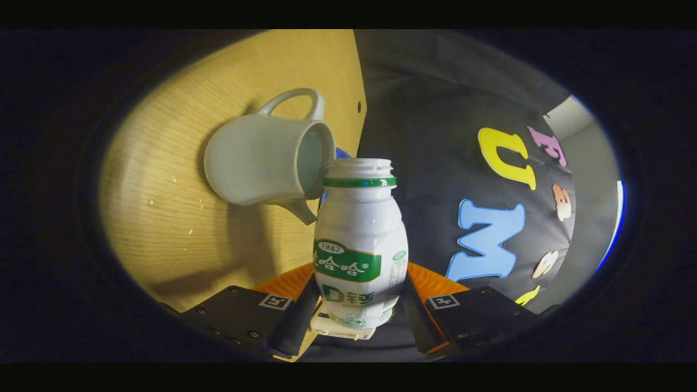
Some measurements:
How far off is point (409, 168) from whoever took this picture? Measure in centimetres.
50.1 cm

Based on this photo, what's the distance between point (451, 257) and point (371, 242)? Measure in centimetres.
51.8 cm

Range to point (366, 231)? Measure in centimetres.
8.2 cm

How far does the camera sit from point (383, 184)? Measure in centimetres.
8.4 cm

